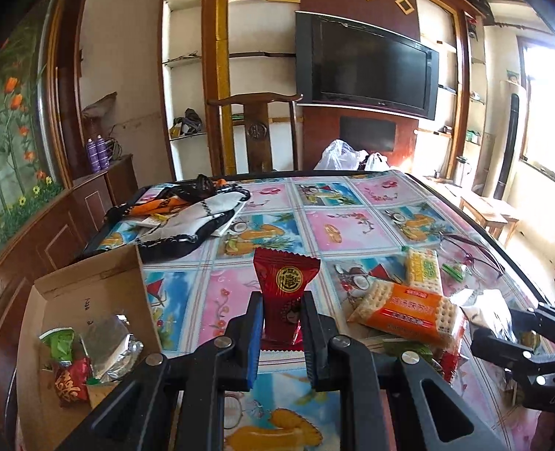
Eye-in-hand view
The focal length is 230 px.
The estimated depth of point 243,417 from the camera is 13.3 cm.
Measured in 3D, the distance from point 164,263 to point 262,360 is 21.0 cm.
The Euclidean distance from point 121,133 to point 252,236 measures 161.0 cm.
